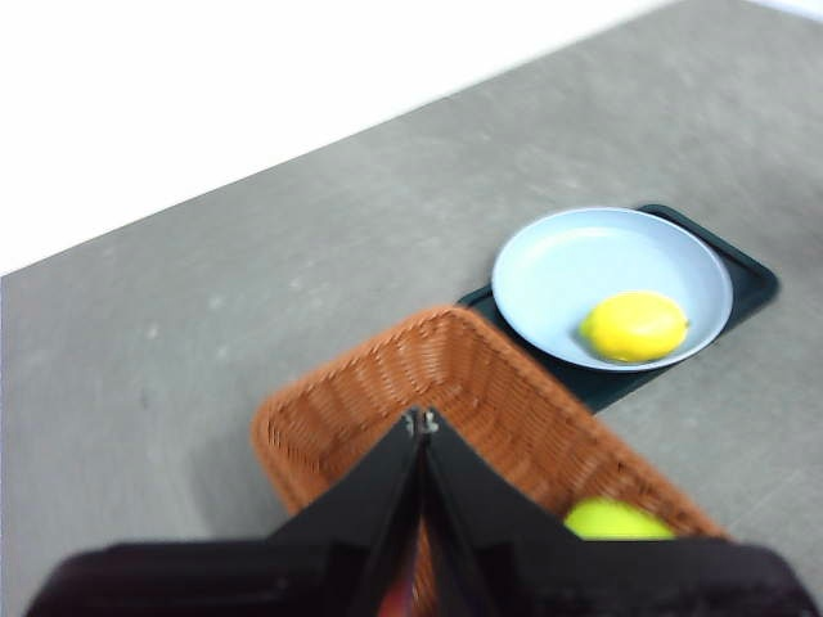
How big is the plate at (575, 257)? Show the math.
Actual size ≈ 20.3 cm
Edge pixels: (493, 289), (732, 289)
Size in pixels = 732 - 493 = 239 px
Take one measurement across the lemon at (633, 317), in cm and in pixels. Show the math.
Actual size ≈ 5.8 cm
Edge pixels: (633, 291), (633, 361)
Size in pixels = 361 - 291 = 70 px
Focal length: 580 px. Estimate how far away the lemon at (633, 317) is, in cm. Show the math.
Distance from the camera = focal length · actual size / size in pixels = 580 · 5.8 / 70 = 48.1 cm
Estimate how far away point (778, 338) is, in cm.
49.9
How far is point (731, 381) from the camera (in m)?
0.47
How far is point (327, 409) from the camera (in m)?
0.45
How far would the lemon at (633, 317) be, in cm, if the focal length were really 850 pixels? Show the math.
Distance from the camera = focal length · actual size / size in pixels = 850 · 5.8 / 70 = 70.4 cm
